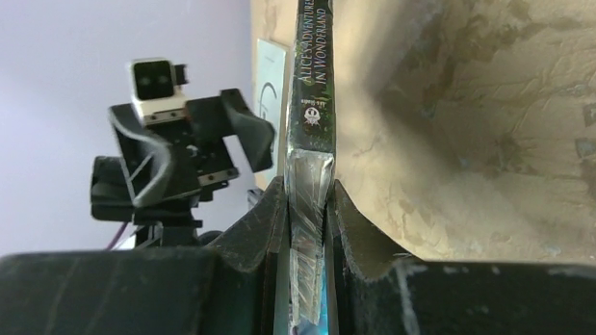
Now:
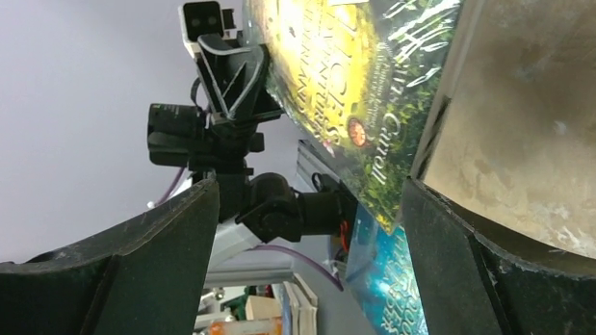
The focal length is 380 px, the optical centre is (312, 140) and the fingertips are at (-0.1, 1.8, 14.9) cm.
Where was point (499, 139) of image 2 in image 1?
[415, 177]
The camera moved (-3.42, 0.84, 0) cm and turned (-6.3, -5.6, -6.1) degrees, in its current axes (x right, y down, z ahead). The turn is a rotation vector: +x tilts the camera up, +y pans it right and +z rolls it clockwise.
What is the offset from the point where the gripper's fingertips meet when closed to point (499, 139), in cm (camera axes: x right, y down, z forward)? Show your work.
In image 1: (415, 177)
Lens distortion: small
Without the rotation = (415, 177) rotated by (6.3, 5.6, 6.1) degrees = (453, 149)
Parallax in x = 453 - 499 = -46 px
Pixels from centre = 453 - 312 = 141 px
Depth = (focal length × move right - pixels from centre × move ahead) / parallax = (380 × (-3.42) - 141 × 0) / (-46) = (-1299.6 - 0) / (-46) = -1299.6 / (-46) = 28.3 cm
Right of the camera ≈ 14.1 cm
Down from the camera ≈ -0.1 cm
Offset = (right, down, depth) - fingertips = (14.1, -0.1, 28.3) - (-0.1, 1.8, 14.9) = (14.2, -1.9, 13.4) cm
Between the fingers? no
